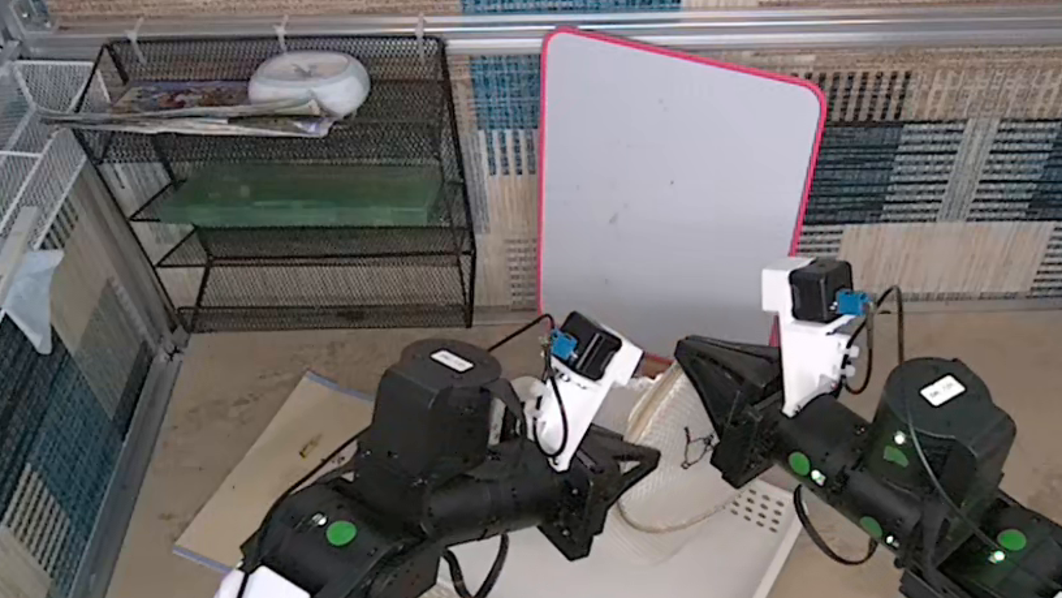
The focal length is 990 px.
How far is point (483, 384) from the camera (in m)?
0.540
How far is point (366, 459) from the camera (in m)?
0.549
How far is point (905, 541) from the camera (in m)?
0.580
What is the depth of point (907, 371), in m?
0.541
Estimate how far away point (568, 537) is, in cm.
63.0
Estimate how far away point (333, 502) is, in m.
0.535
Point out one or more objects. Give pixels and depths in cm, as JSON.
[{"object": "green board in shelf", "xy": [203, 196], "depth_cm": 100.5}, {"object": "black mesh shelf rack", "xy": [267, 192], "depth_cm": 100.9}]
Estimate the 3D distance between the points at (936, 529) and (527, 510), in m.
0.240
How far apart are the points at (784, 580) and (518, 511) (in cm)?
39.2
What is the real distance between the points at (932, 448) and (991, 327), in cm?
78.5
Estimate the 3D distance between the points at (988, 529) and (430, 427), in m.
0.324
